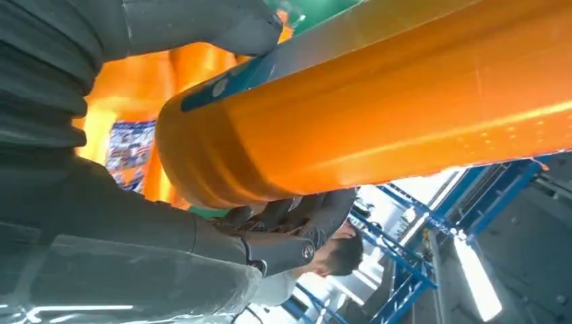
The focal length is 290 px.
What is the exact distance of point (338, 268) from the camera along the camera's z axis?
2.928ft

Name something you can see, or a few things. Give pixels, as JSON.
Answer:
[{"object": "held bottle", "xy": [378, 101]}]
